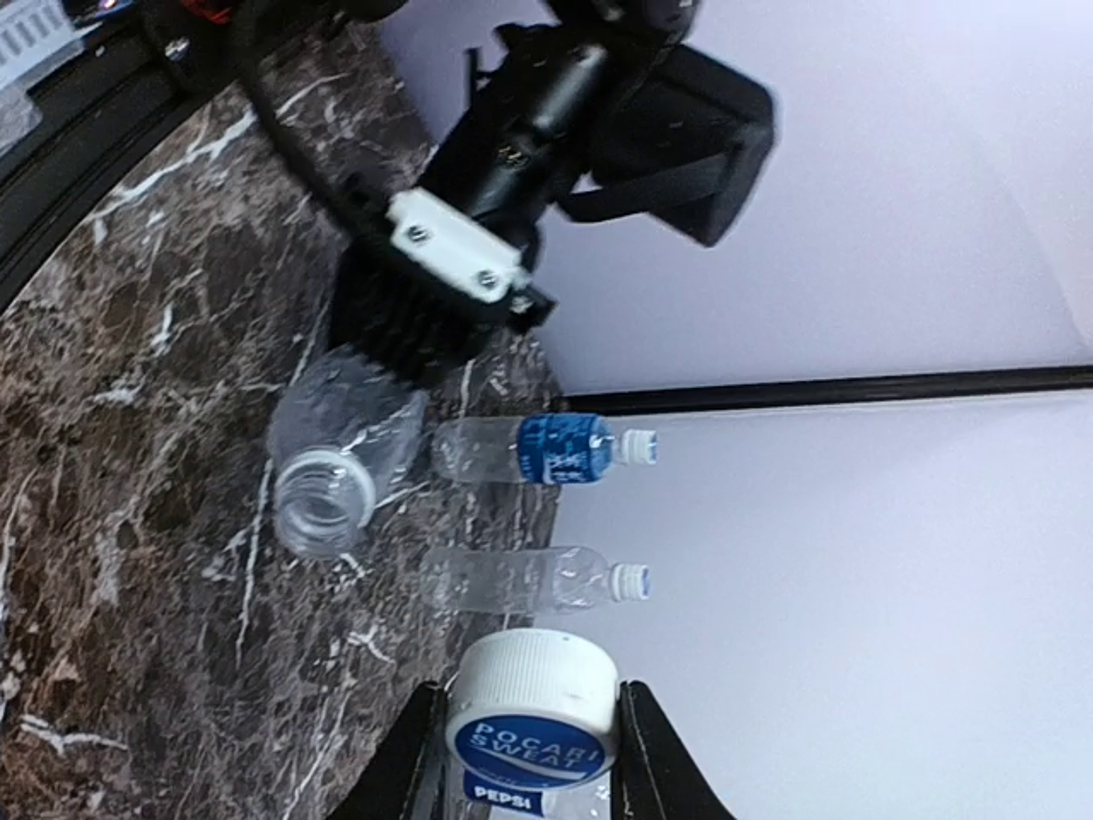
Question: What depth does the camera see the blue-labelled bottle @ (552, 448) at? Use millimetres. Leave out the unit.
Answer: 504

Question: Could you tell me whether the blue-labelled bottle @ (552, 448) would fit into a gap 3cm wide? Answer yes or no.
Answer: No

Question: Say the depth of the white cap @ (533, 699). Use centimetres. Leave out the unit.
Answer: 7.8

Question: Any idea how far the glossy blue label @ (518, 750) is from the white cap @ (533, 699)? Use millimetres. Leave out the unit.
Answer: 13

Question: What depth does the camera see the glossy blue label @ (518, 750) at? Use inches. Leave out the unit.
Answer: 3.2

